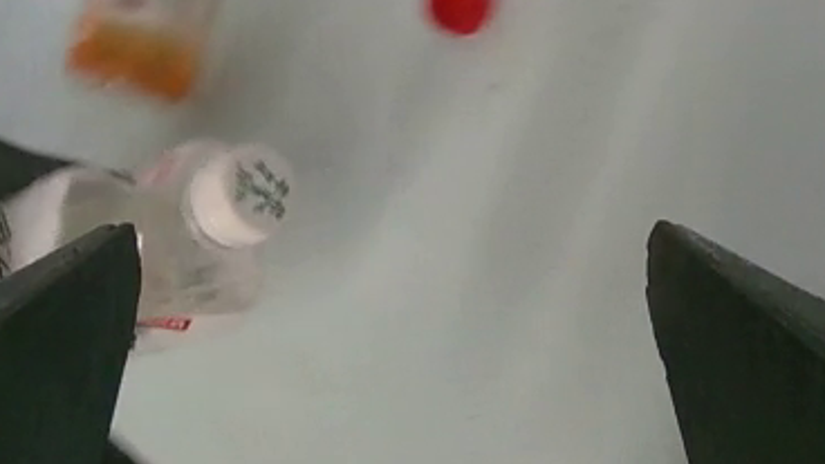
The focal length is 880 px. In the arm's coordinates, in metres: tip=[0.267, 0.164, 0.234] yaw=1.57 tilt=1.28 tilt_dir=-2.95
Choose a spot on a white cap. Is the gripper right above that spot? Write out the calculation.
White cap: pixel (236, 200)
Spot straight below the gripper: (720, 346)
Offset right in the image ~ -0.109 m
Offset up in the image ~ 0.039 m
Image right, in the arm's axes = (cos(yaw), sin(yaw)) = (cos(1.57), sin(1.57)) = (0.001, 1.000)
Image up, in the arm's axes = (-sin(yaw), cos(yaw)) = (-1.000, 0.001)
Move = offset right * image right + offset up * image up = -0.109 * (0.001, 1.000) + 0.039 * (-1.000, 0.001) = (-0.039, -0.109) m
Goal = tip + move = (0.267, 0.164) + (-0.039, -0.109) = (0.228, 0.055) m
Length of the move = sqrt((-0.039)**2 + (-0.109)**2) = 0.116 m
Lined up (within 0.02 m)? 0.116 >= 0.02, so no
